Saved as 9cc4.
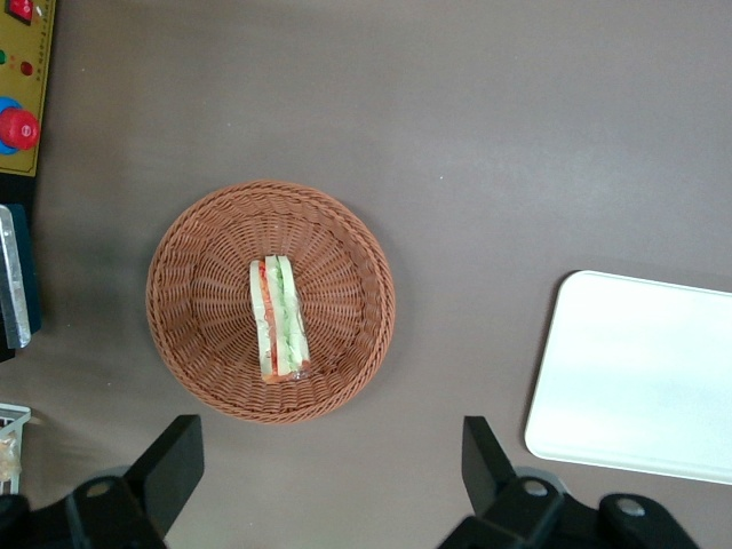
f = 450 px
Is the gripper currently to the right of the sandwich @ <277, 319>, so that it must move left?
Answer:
Yes
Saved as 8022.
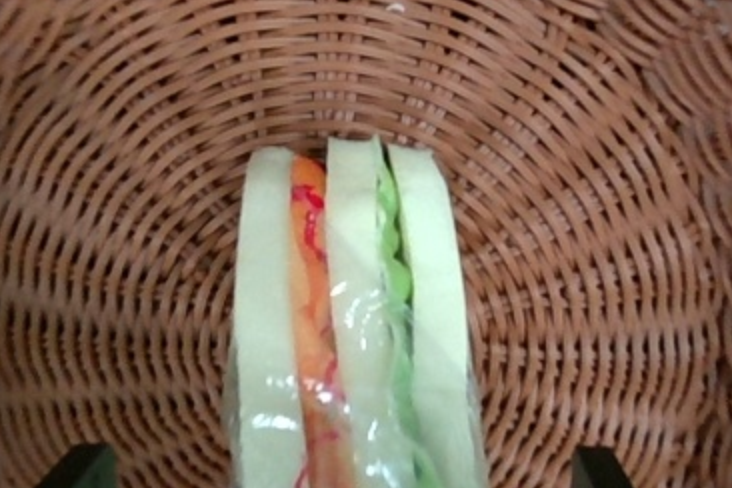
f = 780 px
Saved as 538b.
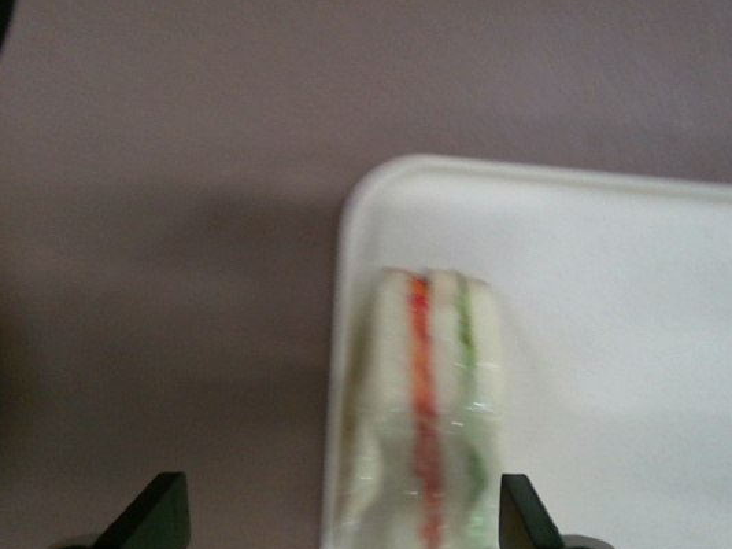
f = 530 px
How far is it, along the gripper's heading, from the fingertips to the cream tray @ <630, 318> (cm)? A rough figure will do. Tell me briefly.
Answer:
That'd be 7 cm.
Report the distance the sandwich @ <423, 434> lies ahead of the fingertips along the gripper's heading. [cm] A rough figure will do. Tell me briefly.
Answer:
About 2 cm along the axis.
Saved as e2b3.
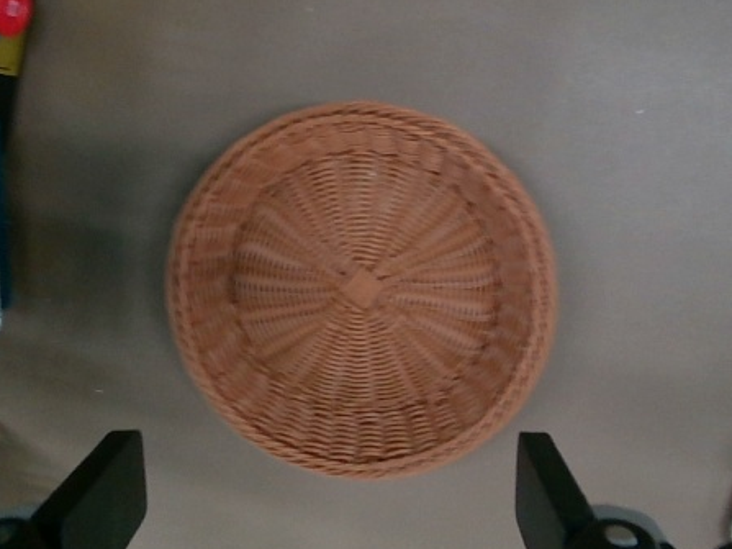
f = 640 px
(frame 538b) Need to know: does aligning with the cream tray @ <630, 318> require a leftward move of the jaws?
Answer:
No
